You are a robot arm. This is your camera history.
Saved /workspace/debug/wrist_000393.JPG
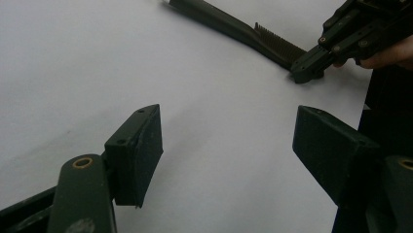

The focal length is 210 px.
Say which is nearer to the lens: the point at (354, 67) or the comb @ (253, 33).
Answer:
The comb @ (253, 33).
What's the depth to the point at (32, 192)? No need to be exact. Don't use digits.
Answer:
One hundred nine millimetres.
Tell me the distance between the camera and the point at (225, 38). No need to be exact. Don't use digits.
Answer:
Two hundred thirty-four millimetres.
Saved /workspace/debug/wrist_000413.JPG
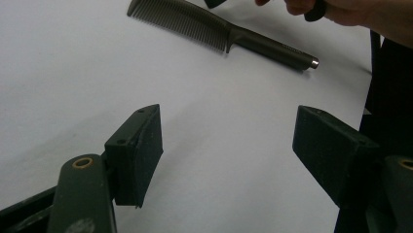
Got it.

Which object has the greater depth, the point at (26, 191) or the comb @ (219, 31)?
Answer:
The comb @ (219, 31).
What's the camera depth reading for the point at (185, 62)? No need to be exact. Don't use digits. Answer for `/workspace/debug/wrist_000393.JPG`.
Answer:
One hundred ninety-four millimetres.
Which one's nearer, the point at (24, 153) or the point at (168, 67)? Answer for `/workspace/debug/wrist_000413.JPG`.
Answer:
The point at (24, 153).
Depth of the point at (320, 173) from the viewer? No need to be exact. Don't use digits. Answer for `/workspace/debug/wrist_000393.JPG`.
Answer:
Eighty-six millimetres.
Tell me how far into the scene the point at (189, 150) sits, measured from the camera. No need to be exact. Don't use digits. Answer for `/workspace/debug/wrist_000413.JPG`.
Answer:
One hundred fifty-six millimetres.
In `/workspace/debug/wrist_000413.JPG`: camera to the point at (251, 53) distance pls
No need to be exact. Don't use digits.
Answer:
Two hundred forty-six millimetres.
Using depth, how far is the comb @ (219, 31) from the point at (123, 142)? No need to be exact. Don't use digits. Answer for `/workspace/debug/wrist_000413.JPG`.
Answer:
One hundred ninety-seven millimetres.
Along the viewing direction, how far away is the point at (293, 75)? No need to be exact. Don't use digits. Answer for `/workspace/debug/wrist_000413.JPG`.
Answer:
Two hundred fifty-eight millimetres.
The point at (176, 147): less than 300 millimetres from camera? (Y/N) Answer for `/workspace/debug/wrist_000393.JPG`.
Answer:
Y.
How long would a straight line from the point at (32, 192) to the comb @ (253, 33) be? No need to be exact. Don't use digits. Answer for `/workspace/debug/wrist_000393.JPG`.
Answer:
Two hundred thirty-two millimetres.
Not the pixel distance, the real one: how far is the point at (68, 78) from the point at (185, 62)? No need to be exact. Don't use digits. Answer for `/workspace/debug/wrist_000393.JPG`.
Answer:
Ninety-three millimetres.
